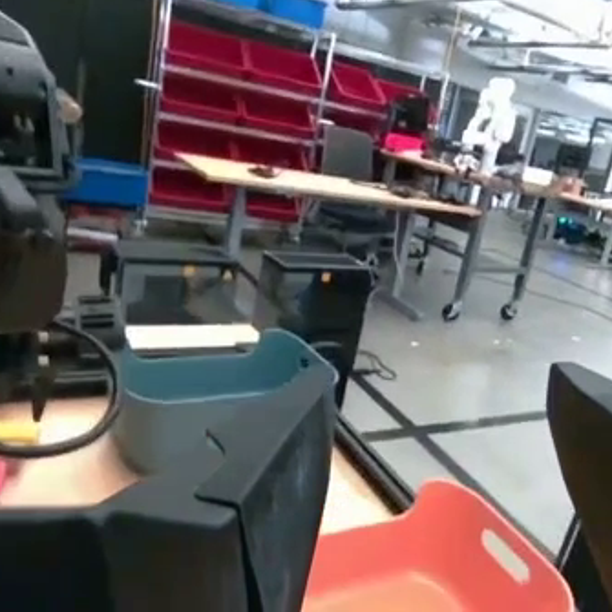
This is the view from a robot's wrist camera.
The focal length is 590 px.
> what's the forward distance to the orange bin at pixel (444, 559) from the fingertips along the gripper's axis
[centimetres] Reply in plain English.
The approach-axis offset between the TCP and the orange bin is 24.3 centimetres.
> Say whether the arm needs to shift left or right to align with the orange bin. Reply in plain English.
Relative to the end effector, the orange bin falls on the right.
> How far vertically does the orange bin sit from the gripper's forward line, in the gripper's own frame? [centimetres] Reply in plain English.
From the hand camera's perspective, the orange bin is offset from the gripper centerline by 28.9 centimetres down.
